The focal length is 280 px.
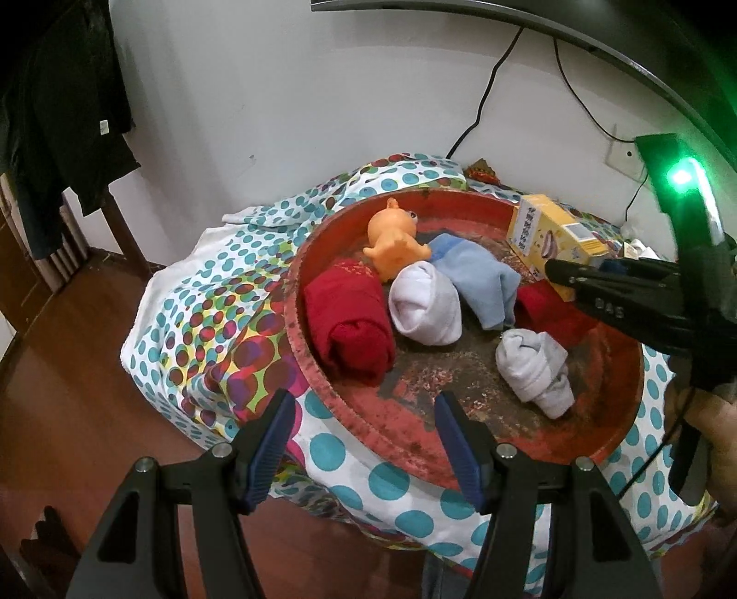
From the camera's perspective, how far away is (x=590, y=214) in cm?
38.7

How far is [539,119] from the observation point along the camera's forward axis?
315 mm

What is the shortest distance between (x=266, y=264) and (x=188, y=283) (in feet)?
0.536

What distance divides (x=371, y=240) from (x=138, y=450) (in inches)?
42.80

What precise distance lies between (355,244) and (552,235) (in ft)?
0.636

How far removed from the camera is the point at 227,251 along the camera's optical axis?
541mm

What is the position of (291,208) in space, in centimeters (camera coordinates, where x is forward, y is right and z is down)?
(56.6, -15.5, -23.6)

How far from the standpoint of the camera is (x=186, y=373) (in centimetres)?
33.3

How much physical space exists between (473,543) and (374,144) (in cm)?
58.6

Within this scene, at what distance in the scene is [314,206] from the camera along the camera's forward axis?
51.1 cm

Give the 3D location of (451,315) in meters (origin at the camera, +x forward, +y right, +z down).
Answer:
(0.194, 0.062, -0.002)

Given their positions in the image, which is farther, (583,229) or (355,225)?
(355,225)

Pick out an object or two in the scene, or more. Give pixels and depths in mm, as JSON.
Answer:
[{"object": "orange rubber animal toy", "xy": [394, 240], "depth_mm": 222}, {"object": "rolled white sock", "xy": [426, 304], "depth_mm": 187}, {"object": "light blue folded cloth", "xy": [479, 281], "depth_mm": 199}, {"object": "barcode", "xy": [577, 232], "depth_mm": 163}, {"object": "rolled dark red cloth", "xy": [348, 325], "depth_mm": 158}]

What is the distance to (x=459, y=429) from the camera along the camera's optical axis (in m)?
0.088

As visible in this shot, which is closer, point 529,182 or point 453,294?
point 453,294

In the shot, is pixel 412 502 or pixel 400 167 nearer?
pixel 412 502

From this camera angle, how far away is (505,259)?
11.19 inches

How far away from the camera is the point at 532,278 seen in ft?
0.867
